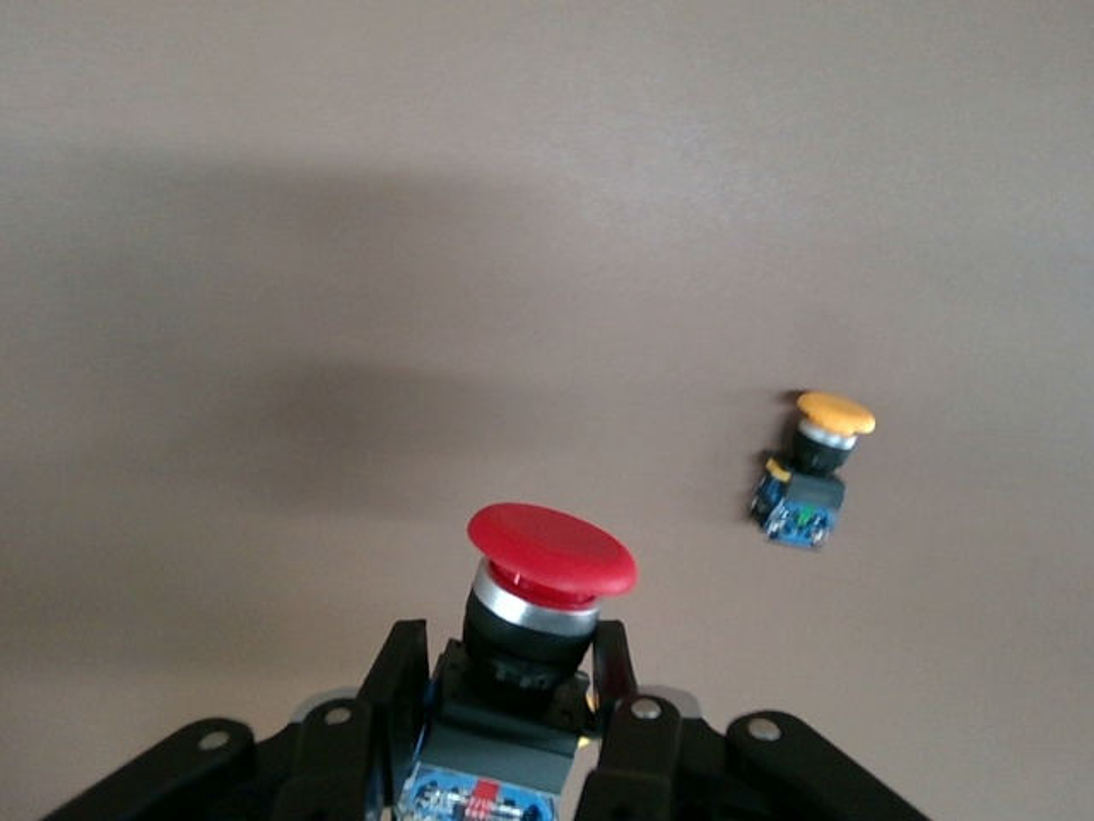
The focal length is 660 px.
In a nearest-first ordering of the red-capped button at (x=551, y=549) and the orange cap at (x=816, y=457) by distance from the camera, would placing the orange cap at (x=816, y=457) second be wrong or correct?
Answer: Correct.
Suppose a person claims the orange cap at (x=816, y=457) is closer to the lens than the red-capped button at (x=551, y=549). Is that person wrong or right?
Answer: Wrong.
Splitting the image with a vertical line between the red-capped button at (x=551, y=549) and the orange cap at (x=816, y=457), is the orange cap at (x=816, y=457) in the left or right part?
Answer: Right.
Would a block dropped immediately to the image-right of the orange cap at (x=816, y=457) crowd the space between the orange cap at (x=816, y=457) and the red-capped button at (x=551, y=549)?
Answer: No.
